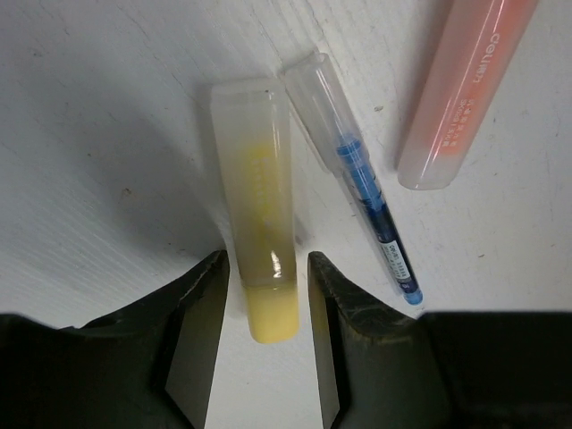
Input: Is the blue pen at [366, 197] further left than the gripper is? (yes/no)
Output: No
Input: Measured only along the gripper's pointing direction, how far away from the fingertips is the blue pen at [366, 197] (cm)?
Output: Roughly 1.2 centimeters.
